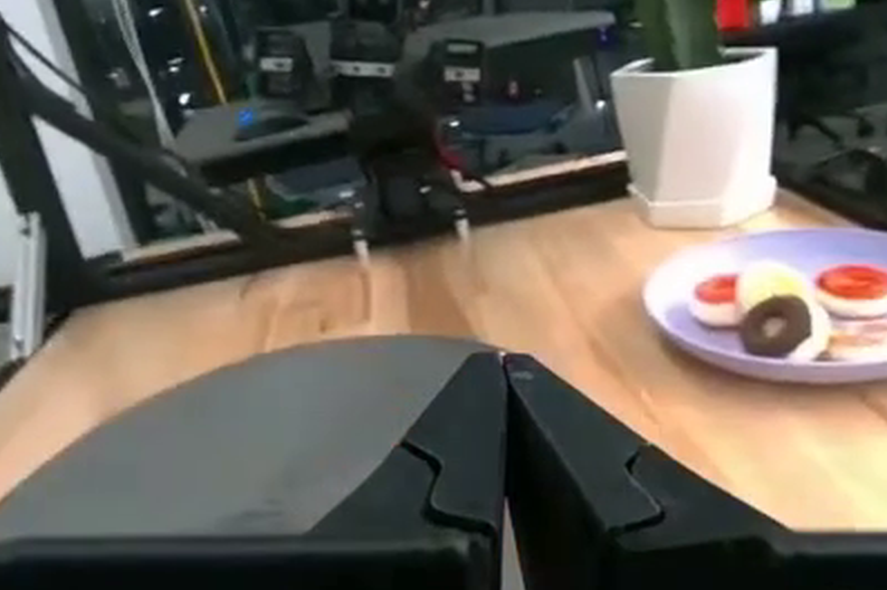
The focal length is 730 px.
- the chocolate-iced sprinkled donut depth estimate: 40.7 centimetres
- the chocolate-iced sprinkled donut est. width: 3.8 centimetres
